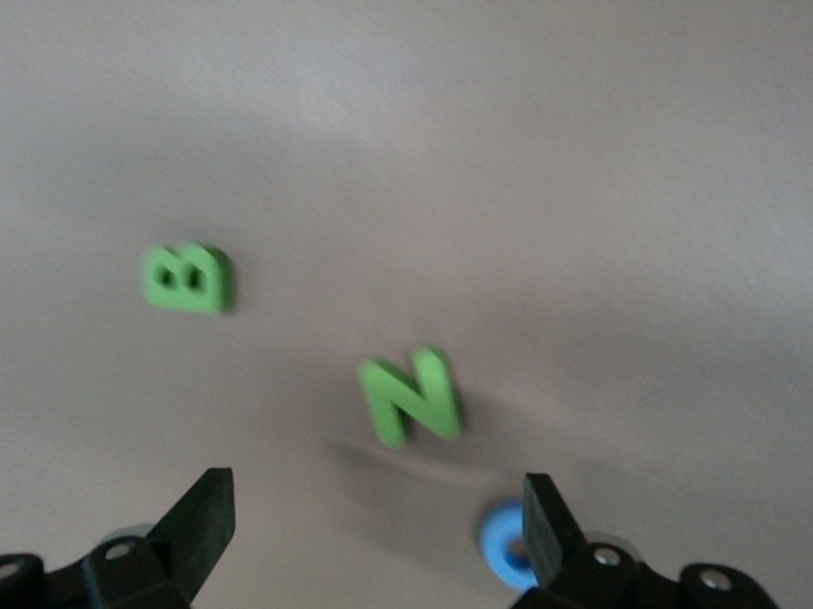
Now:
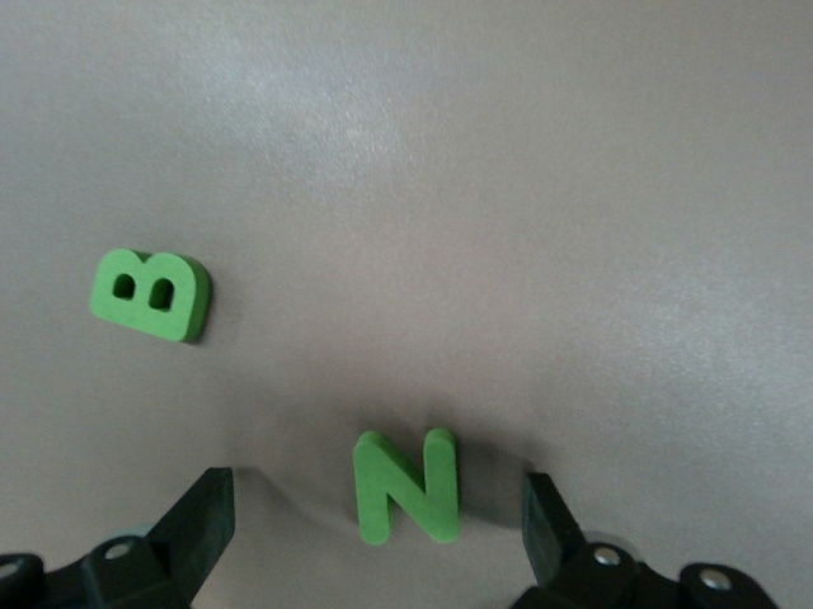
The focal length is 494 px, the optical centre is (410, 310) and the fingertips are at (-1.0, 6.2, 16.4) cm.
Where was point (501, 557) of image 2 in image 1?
[505, 448]
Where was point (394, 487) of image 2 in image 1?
[398, 398]
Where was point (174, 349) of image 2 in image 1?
[210, 321]
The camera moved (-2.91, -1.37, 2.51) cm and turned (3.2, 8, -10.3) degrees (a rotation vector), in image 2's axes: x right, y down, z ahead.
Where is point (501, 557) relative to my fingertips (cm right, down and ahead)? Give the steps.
Match in image 1: (505, 448)
Lens distortion: small
Corrected for the turn = (505, 448) rotated by (-3.2, -8, 10.3) degrees = (408, 485)
Disparity in x = 408 - 501 = -93 px
Pixels from centre = 408 - 410 = -2 px
Depth = (focal length * move right - pixels from centre * move ahead) / disparity = (494 * (-2.91) - (-2) * 2.51) / (-93) = (-1437.54 - (-5.02)) / (-93) = -1432.52 / (-93) = 15.4 cm
Right of the camera = (x - centre x) * depth / focal length = (501 - 410) * 15.4 / 494 = 2.8 cm
Down from the camera = (y - centre y) * depth / focal length = (557 - 310) * 15.4 / 494 = 7.7 cm
From the fingertips = (right, down, depth) - fingertips = (2.8, 7.7, 15.4) - (-1.0, 6.2, 16.4) = (3.8, 1.5, -1.0) cm
Would closing now pinch that exact spot? maybe
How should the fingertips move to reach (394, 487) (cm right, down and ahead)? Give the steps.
Match in image 1: (398, 398)
Lens distortion: small
Corrected for the turn = (398, 398) rotated by (-3.2, -8, 10.3) degrees = (309, 418)
Disparity in x = 309 - 394 = -85 px
Pixels from centre = 309 - 410 = -101 px
Depth = (focal length * move right - pixels from centre * move ahead) / disparity = (494 * (-2.91) - (-101) * 2.51) / (-85) = (-1437.54 - (-253.51)) / (-85) = -1184.03 / (-85) = 13.9 cm
Right of the camera = (x - centre x) * depth / focal length = (394 - 410) * 13.9 / 494 = -0.5 cm
Down from the camera = (y - centre y) * depth / focal length = (487 - 310) * 13.9 / 494 = 5.0 cm
From the fingertips = (right, down, depth) - fingertips = (-0.5, 5.0, 13.9) - (-1.0, 6.2, 16.4) = (0.5, -1.2, -2.5) cm
Would closing now pinch that exact spot? maybe
